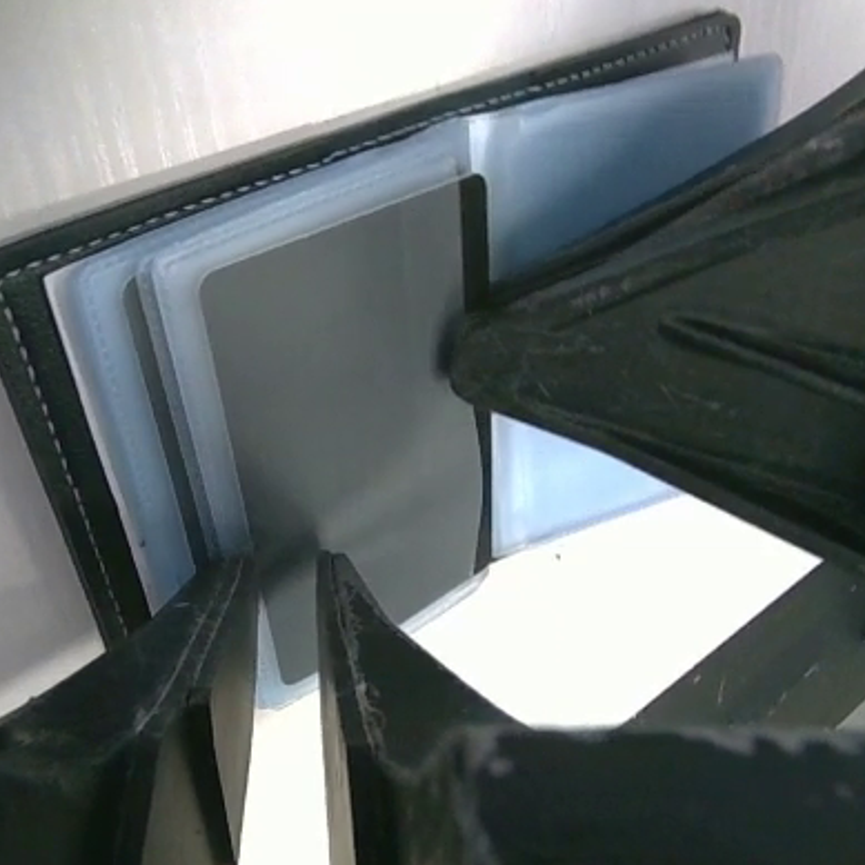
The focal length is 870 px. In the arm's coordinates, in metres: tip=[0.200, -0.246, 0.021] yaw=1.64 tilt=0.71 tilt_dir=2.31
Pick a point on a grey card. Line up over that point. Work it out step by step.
Grey card: at (354, 441)
Where the gripper would land: (274, 551)
Offset right in the image ≈ 0.015 m
Offset up in the image ≈ 0.018 m
Image right, in the arm's axes = (cos(yaw), sin(yaw)) = (cos(1.64), sin(1.64)) = (-0.069, 0.998)
Image up, in the arm's axes = (-sin(yaw), cos(yaw)) = (-0.998, -0.069)
Move = offset right · image right + offset up · image up = 0.015 · (-0.069, 0.998) + 0.018 · (-0.998, -0.069) = (-0.019, 0.014) m
New position = tip + move = (0.200, -0.246) + (-0.019, 0.014) = (0.181, -0.232) m
Distance to move = √((-0.019)² + 0.014²) = 0.024 m
Lined up before the move (within 0.02 m)? 0.024 ≥ 0.02, so no
